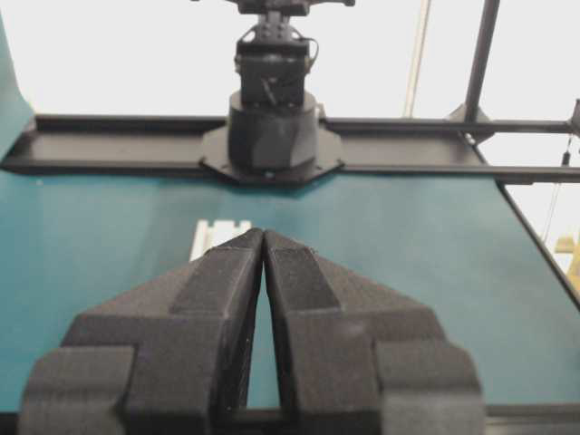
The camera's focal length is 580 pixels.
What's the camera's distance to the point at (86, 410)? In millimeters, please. Estimated at 73 mm.
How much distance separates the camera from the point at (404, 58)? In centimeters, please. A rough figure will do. It's 108 cm away.
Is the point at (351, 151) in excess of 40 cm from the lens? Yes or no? yes
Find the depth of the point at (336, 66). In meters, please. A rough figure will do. I'd say 1.08 m.
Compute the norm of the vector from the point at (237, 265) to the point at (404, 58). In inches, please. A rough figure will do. Looks like 41 in.
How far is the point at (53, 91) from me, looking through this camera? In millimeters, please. About 1064 mm from the camera.
